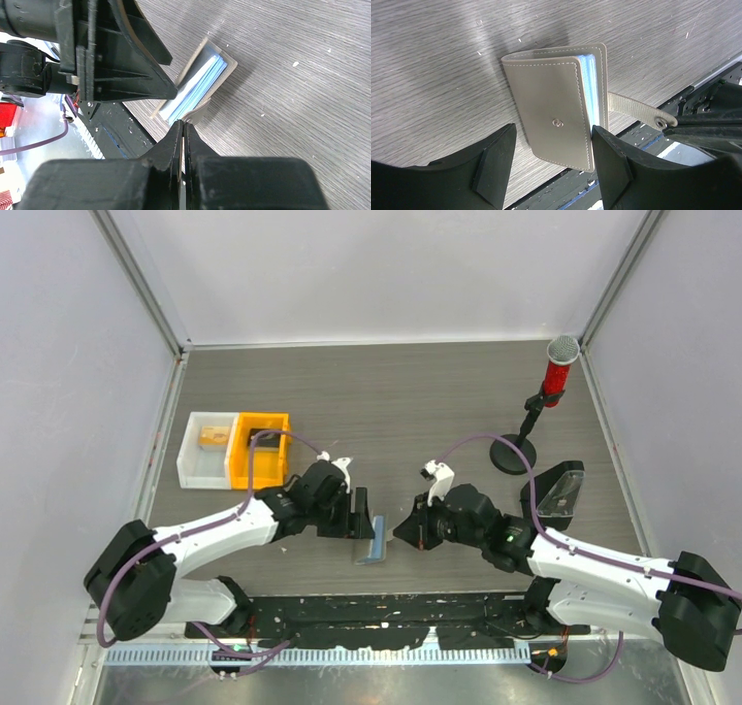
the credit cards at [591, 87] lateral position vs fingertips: Right by 2.8 centimetres
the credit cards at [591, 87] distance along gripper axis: 1.6 centimetres
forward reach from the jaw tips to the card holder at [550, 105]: 1.4 centimetres
